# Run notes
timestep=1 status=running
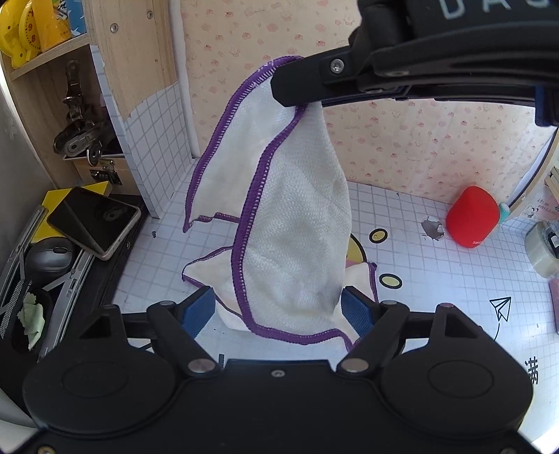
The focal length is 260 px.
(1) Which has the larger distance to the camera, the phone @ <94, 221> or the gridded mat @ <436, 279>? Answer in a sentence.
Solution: Between the phone @ <94, 221> and the gridded mat @ <436, 279>, the object deeper in the scene is the gridded mat.
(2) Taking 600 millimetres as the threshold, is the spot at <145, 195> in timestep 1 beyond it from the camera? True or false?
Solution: false
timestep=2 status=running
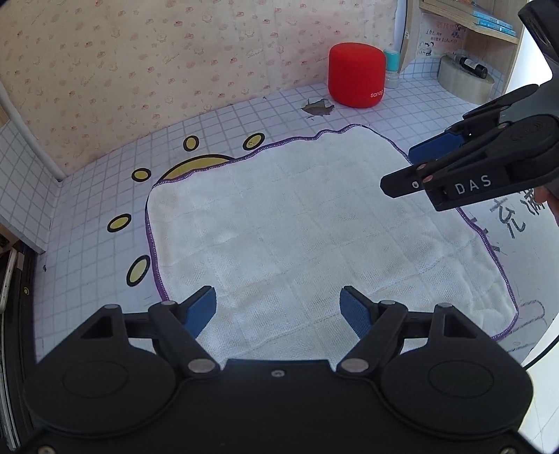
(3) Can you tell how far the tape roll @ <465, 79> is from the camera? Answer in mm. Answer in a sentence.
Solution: The depth of the tape roll @ <465, 79> is 291 millimetres.
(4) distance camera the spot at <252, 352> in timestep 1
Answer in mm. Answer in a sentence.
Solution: From the look of it, the spot at <252, 352> in timestep 1 is 246 millimetres from the camera.
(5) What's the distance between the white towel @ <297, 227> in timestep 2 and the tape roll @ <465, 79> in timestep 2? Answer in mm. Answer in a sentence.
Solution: The distance of the white towel @ <297, 227> in timestep 2 from the tape roll @ <465, 79> in timestep 2 is about 391 millimetres.
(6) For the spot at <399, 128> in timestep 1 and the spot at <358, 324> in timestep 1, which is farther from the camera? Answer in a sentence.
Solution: Looking at the spot at <399, 128> in timestep 1 and the spot at <358, 324> in timestep 1, the one further back is the spot at <399, 128> in timestep 1.
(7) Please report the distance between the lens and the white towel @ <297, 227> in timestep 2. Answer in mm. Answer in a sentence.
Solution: The depth of the white towel @ <297, 227> in timestep 2 is 222 millimetres.
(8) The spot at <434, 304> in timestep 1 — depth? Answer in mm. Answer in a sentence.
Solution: The camera is separated from the spot at <434, 304> in timestep 1 by 285 millimetres.
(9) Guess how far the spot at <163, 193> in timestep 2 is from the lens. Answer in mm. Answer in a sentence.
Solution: Along the camera's viewing axis, the spot at <163, 193> in timestep 2 is 244 millimetres out.
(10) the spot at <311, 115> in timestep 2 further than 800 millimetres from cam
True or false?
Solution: false
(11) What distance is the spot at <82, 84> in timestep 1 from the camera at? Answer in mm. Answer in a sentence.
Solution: The estimated depth of the spot at <82, 84> in timestep 1 from the camera is 258 millimetres.
